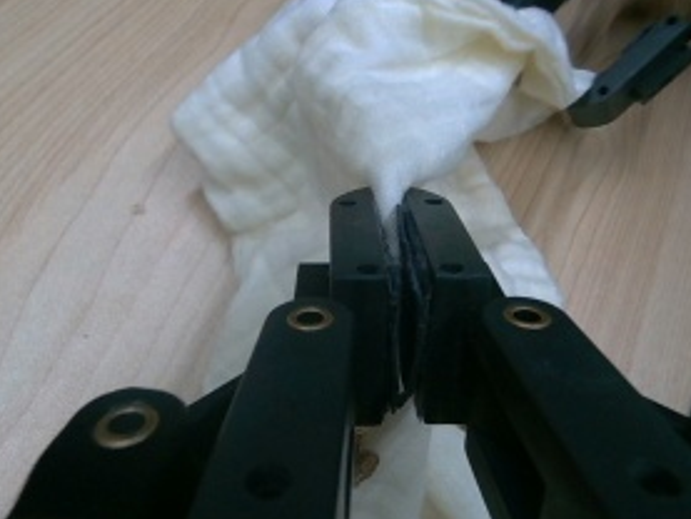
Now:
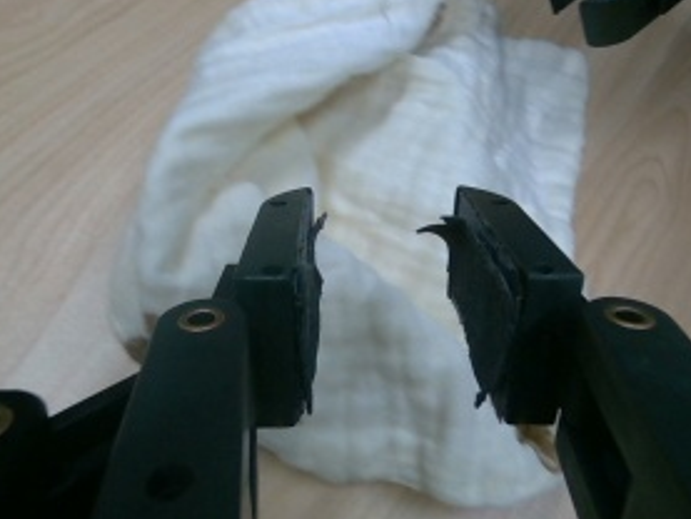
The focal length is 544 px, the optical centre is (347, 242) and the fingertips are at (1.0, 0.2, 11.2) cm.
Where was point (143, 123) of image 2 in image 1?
[22, 134]
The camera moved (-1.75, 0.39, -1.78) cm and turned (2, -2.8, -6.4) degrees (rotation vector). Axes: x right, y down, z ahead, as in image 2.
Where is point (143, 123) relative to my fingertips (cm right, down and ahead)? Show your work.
Match in image 1: (22, 134)
Lens distortion: small
With the camera's turn undone = (22, 134) rotated by (-2, 2.8, 6.4) degrees = (72, 123)
Disparity in x = 72 - 143 = -71 px
Pixels from centre = 72 - 347 = -275 px
Depth = (focal length * move right - pixels from centre * move ahead) / disparity = (544 * (-1.75) - (-275) * (-1.78)) / (-71) = (-952 - 489.5) / (-71) = -1441.5 / (-71) = 20.3 cm
Right of the camera = (x - centre x) * depth / focal length = (143 - 347) * 20.3 / 544 = -7.6 cm
Down from the camera = (y - centre y) * depth / focal length = (123 - 242) * 20.3 / 544 = -4.4 cm
Offset = (right, down, depth) - fingertips = (-7.6, -4.4, 20.3) - (1.0, 0.2, 11.2) = (-8.6, -4.6, 9.1) cm
Would closing now pinch that exact spot? no
